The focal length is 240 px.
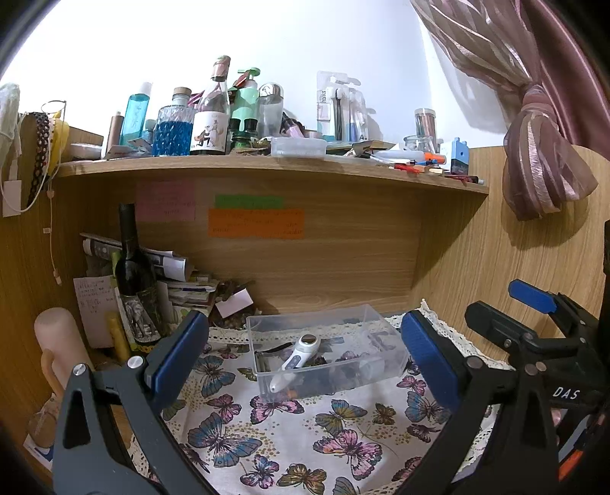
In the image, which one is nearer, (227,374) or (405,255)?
(227,374)

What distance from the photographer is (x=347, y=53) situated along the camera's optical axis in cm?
44.2

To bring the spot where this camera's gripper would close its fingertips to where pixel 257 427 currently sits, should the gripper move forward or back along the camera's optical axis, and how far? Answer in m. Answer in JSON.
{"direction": "forward", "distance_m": 0.113}

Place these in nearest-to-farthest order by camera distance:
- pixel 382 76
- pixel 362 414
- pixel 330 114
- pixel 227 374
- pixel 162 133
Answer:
pixel 162 133, pixel 362 414, pixel 227 374, pixel 330 114, pixel 382 76

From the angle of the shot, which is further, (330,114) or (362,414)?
(330,114)

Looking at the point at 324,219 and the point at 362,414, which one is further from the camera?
the point at 324,219

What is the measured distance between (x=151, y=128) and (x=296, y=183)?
0.330 metres

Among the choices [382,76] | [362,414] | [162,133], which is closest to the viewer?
[162,133]

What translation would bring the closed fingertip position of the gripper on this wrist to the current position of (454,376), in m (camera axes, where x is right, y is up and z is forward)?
(0.051, -0.010, -0.072)

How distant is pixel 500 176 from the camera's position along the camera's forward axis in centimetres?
30.8

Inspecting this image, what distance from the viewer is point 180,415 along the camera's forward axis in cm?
23.1

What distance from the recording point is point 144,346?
29.4cm

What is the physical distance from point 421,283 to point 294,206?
1.268ft

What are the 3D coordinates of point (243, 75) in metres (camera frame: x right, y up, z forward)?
(-0.119, 0.329, 0.353)

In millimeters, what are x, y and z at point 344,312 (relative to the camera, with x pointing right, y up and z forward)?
(82, -139, 472)

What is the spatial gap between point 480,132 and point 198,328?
2.004 ft

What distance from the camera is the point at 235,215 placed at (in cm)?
47.4

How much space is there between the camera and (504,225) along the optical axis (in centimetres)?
31.1

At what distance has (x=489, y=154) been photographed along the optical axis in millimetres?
326

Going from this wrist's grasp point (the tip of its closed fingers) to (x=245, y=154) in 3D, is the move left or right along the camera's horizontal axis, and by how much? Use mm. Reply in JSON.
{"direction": "left", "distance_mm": 72}

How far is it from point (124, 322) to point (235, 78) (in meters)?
0.514

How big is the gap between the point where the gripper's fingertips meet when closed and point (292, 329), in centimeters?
36.4

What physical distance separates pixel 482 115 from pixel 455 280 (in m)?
0.393

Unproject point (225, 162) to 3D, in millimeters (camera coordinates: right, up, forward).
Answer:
(-93, 97, 250)

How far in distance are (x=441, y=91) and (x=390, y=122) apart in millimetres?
208

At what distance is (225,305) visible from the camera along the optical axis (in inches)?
17.02

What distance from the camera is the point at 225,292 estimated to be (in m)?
0.430
